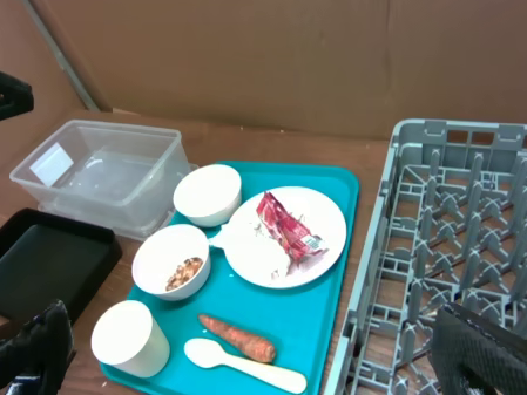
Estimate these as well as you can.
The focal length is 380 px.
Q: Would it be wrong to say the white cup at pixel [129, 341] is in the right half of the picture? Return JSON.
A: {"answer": "yes"}
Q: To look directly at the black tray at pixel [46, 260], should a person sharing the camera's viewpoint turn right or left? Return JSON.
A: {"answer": "left"}
